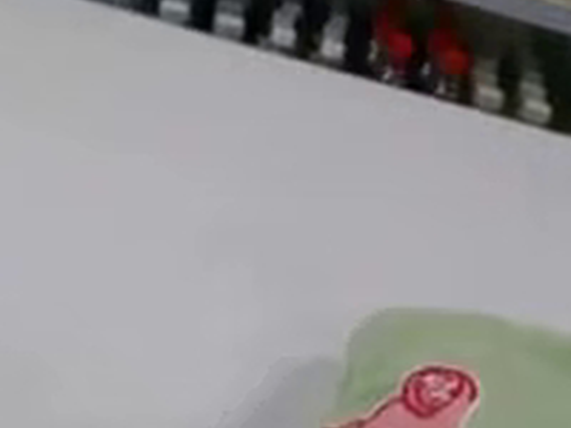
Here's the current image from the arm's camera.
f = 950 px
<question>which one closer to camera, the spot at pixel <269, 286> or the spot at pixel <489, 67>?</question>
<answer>Closer: the spot at pixel <269, 286></answer>
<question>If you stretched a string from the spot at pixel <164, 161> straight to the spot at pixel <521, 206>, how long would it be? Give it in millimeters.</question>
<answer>Best guess: 169 millimetres.</answer>
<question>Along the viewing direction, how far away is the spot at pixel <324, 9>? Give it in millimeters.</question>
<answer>1421 millimetres, roughly.</answer>
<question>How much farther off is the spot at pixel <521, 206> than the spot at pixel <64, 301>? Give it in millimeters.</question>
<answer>My estimate is 134 millimetres.</answer>
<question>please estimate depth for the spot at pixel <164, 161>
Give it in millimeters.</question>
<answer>About 400 millimetres from the camera.</answer>
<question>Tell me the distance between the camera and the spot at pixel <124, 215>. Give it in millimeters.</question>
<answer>The camera is 359 millimetres from the spot at pixel <124, 215>.</answer>
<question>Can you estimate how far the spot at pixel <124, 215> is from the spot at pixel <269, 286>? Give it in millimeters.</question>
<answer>Close to 63 millimetres.</answer>
